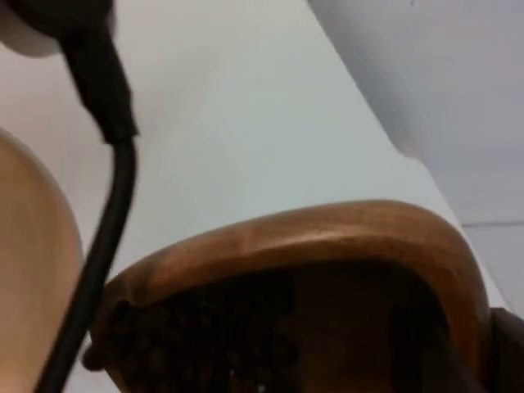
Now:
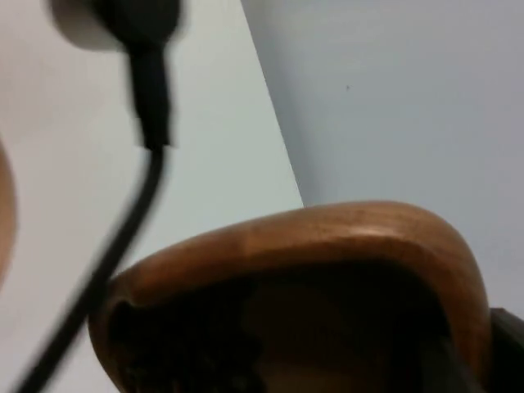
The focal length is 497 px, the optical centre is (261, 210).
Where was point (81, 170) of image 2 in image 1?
[154, 171]
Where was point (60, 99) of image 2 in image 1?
hidden
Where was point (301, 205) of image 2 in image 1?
[391, 148]
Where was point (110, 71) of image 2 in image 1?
[157, 67]
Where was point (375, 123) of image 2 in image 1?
[450, 36]
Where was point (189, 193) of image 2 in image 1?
[265, 166]
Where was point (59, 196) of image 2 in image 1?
[140, 200]
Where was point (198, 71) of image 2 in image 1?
[245, 40]
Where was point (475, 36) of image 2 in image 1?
out of view
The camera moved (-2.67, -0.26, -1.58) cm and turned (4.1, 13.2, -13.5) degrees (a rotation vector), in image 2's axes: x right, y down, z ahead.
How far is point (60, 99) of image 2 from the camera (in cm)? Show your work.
Same point in image 1: hidden, so can't triangulate
Depth ≈ 35.2 cm
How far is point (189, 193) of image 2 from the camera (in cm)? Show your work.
Same point in image 1: (265, 166)
Lens distortion: small
Corrected for the turn = (265, 166) rotated by (-4.1, -13.2, 13.5) degrees = (156, 189)
Parallax in x = 156 - 189 = -33 px
Pixels from centre = 156 - 261 = -105 px
Depth = (focal length * move right - pixels from centre * move ahead) / parallax = (497 * (-2.67) - (-105) * (-1.58)) / (-33) = (-1326.99 - 165.9) / (-33) = -1492.89 / (-33) = 45.2 cm
